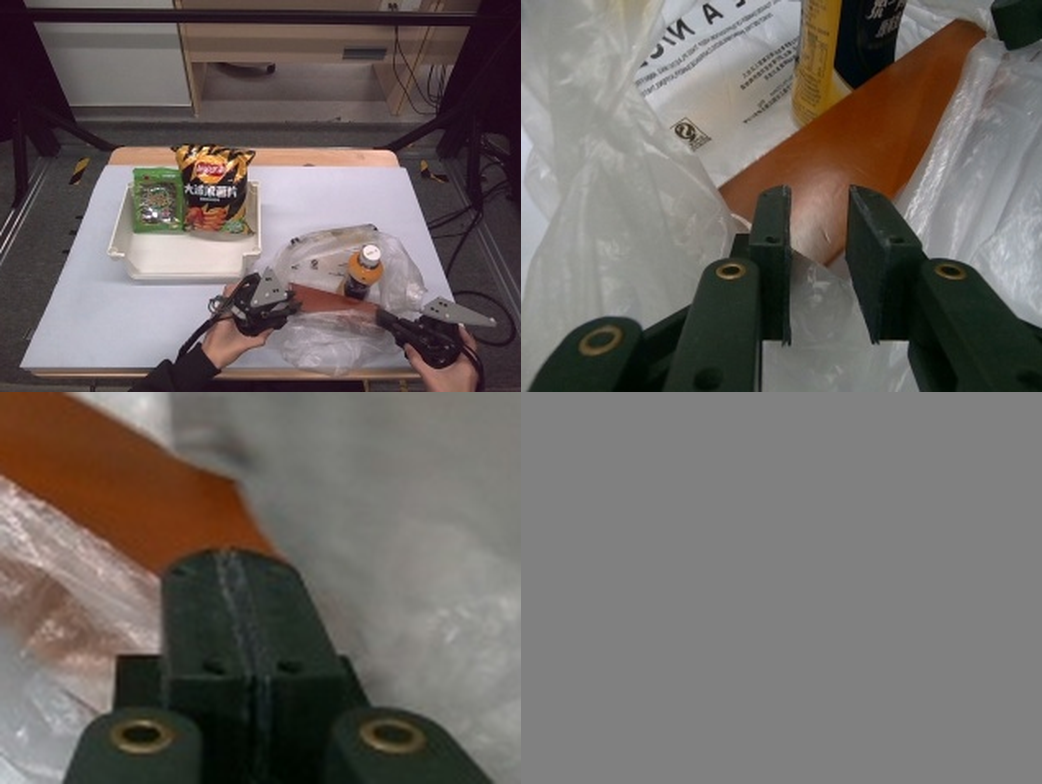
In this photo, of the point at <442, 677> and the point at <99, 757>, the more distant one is the point at <442, 677>.
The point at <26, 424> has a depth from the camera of 17 cm.
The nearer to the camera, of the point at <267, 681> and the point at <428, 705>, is the point at <267, 681>.
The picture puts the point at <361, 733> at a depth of 7 cm.
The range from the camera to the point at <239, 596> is 10 cm.
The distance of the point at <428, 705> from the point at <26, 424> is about 11 cm.
